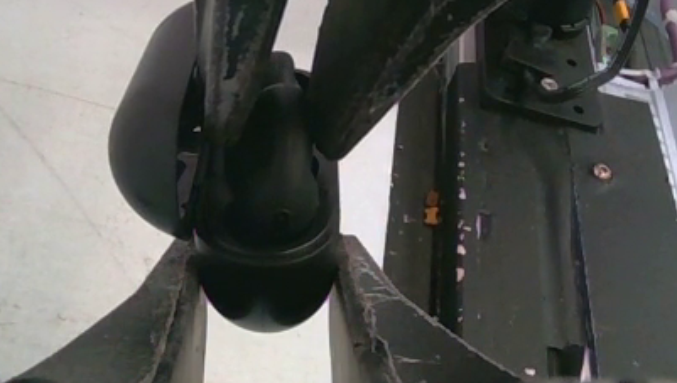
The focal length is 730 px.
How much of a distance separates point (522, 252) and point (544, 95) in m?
0.10

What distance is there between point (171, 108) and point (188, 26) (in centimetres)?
2.2

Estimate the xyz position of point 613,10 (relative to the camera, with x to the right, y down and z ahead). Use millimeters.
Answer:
(180, -119, 485)

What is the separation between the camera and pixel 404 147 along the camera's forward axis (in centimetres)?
38.5

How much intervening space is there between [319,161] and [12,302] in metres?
0.20

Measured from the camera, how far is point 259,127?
11.3 cm

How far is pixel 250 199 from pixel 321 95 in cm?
1.9

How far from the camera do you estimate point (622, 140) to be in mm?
413

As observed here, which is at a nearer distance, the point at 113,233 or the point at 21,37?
the point at 113,233

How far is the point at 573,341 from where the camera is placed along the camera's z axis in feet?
1.06

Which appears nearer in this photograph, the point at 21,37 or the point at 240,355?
the point at 240,355

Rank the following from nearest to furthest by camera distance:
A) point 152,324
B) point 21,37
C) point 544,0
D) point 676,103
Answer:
point 152,324 < point 21,37 < point 544,0 < point 676,103

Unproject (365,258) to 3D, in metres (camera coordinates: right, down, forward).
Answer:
(0.004, 0.012, 0.130)

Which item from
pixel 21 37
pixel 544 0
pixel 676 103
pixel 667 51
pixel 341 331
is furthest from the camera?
pixel 667 51

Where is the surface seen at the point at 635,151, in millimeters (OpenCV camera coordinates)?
(162, -23, 410)

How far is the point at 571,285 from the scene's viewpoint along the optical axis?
0.34m

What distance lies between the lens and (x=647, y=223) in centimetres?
37.9

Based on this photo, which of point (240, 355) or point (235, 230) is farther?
point (240, 355)

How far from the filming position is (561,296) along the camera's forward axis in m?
0.34

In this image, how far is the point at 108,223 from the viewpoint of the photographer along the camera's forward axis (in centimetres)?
30.0

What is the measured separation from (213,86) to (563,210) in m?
0.30

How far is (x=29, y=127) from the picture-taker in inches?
12.52
